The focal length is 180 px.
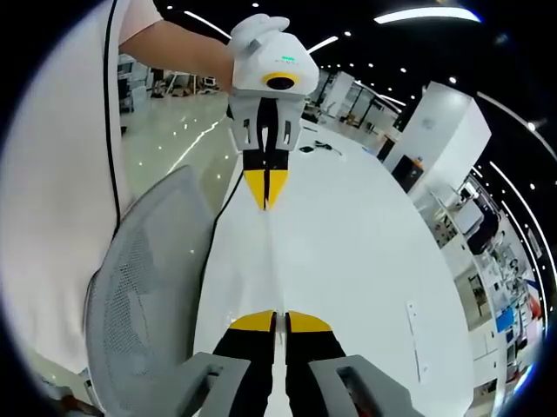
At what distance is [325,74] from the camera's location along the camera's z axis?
4395mm

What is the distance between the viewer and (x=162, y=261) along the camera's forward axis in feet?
0.873

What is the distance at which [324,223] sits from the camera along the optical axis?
55.3 cm

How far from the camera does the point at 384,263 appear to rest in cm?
52.5

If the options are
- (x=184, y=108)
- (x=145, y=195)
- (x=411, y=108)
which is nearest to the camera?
(x=145, y=195)

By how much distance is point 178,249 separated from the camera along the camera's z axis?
0.312 metres

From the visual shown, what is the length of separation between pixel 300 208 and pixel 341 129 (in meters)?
5.430

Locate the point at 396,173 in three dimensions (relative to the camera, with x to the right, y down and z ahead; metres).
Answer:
(1.842, -0.777, 2.385)

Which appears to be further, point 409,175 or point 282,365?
point 409,175

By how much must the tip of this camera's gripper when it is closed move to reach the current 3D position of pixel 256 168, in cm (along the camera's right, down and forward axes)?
(-3.5, -11.3, 5.9)

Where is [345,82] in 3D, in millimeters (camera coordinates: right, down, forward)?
(2139, -4565, 4365)

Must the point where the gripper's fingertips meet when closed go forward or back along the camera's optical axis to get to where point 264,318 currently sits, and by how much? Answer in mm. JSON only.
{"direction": "back", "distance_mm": 33}

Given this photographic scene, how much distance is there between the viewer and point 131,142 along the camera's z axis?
6.583 feet

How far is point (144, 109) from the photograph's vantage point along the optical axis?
2.804m

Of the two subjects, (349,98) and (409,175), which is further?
(349,98)

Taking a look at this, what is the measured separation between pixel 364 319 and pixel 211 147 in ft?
9.398

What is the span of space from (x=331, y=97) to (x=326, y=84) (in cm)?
49.5

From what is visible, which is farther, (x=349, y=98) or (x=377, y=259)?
(x=349, y=98)

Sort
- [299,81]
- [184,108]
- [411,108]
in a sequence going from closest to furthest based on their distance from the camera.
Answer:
[299,81] < [411,108] < [184,108]

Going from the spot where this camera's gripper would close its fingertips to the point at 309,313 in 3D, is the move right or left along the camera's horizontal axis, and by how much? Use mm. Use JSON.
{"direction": "right", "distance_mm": 51}

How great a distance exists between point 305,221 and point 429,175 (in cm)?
260.3

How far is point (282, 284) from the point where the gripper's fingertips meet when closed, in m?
0.256

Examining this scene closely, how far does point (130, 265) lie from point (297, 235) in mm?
387

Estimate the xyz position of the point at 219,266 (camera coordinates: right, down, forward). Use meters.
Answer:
(-0.120, 0.088, 0.352)

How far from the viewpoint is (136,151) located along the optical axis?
191.5cm

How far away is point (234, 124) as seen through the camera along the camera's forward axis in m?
0.166

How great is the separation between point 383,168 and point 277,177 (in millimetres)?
1552
